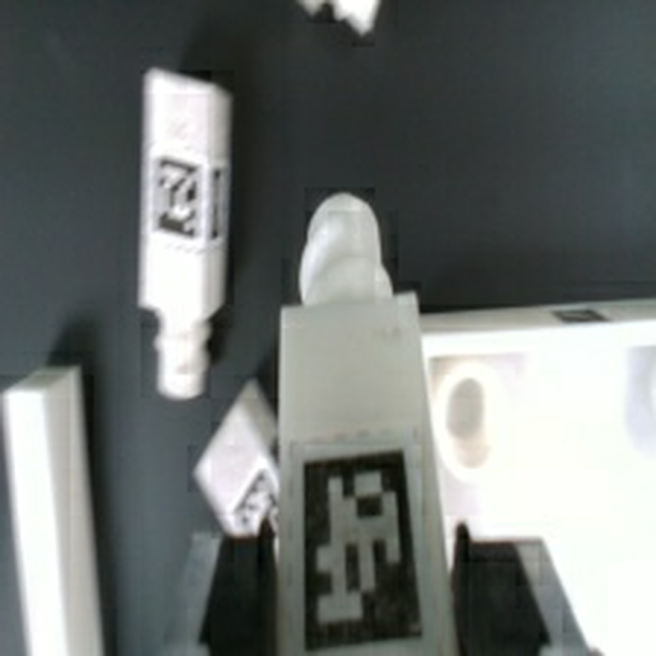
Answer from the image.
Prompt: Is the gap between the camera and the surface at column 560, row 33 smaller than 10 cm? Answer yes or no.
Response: no

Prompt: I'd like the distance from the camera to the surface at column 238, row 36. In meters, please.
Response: 0.234

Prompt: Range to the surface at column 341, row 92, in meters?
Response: 0.234

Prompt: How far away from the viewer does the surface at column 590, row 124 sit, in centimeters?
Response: 23.1

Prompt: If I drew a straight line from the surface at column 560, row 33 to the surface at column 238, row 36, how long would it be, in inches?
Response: 6.3

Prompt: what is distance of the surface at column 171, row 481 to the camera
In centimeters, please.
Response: 25.9

